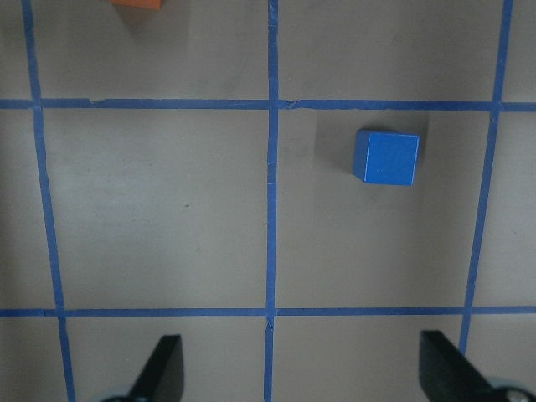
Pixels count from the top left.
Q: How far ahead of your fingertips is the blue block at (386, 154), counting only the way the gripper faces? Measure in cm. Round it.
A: roughly 23 cm
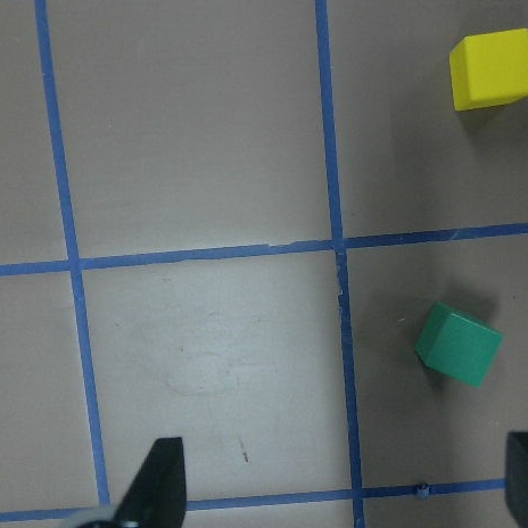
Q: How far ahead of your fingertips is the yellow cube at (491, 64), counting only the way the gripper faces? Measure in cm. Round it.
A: roughly 27 cm
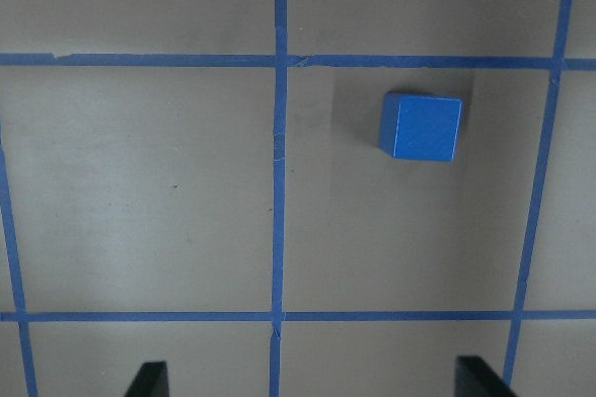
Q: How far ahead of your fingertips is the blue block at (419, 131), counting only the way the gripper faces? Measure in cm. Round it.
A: roughly 22 cm
